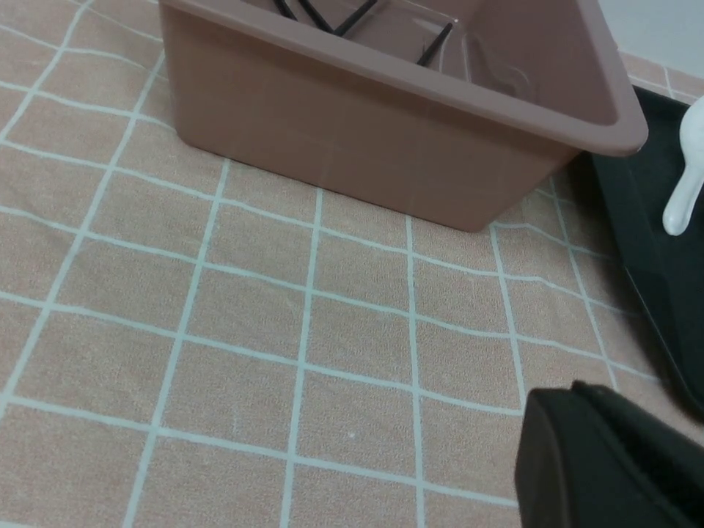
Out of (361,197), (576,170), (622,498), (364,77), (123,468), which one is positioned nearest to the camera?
(622,498)

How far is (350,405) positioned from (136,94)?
0.18m

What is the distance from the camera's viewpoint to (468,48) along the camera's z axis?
0.48 m

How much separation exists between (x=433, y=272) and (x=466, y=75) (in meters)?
0.20

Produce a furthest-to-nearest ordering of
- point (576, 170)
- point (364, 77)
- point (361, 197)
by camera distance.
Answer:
point (576, 170), point (361, 197), point (364, 77)

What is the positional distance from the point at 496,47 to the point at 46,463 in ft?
1.21

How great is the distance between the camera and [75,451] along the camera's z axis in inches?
7.94

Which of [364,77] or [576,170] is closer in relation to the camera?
[364,77]

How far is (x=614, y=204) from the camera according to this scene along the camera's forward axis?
358mm

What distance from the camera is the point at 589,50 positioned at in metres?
0.33

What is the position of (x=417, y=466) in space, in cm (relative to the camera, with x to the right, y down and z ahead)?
(2.4, 7.4, 24.2)

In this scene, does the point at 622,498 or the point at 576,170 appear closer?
the point at 622,498

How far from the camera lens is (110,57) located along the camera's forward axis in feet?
1.08

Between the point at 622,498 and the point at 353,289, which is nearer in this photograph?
the point at 622,498

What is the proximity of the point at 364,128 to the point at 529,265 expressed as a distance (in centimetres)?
11.8

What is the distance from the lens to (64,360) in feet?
0.72

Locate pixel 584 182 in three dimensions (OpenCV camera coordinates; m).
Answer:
(0.140, -0.049, 0.411)

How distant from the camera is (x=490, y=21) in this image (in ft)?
1.54

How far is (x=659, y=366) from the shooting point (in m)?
0.33

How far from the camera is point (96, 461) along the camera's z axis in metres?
0.20

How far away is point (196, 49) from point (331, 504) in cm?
17.4

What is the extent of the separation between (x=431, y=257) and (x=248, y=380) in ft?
0.39

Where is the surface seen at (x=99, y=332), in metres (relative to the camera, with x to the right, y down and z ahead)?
(-0.090, 0.024, 0.231)
